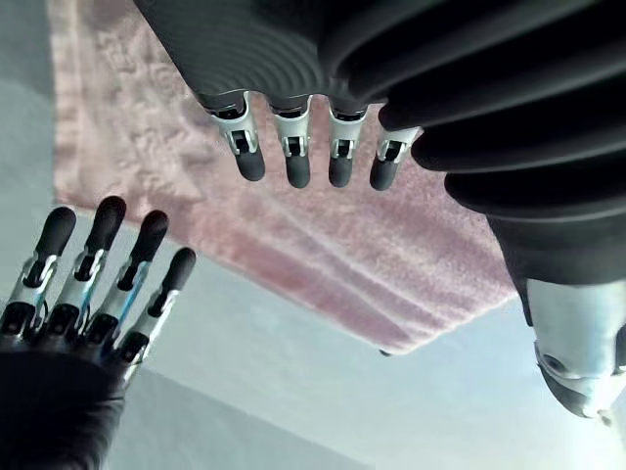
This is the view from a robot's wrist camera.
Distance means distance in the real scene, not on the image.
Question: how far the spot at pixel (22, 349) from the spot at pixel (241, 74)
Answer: 195 mm

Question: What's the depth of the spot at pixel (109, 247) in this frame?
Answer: 184 mm

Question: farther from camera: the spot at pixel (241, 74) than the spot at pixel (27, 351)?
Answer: no

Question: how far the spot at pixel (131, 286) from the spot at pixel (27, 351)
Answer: 60 mm

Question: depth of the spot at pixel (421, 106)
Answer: 63 mm

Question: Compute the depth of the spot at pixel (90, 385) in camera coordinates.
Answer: 161 mm

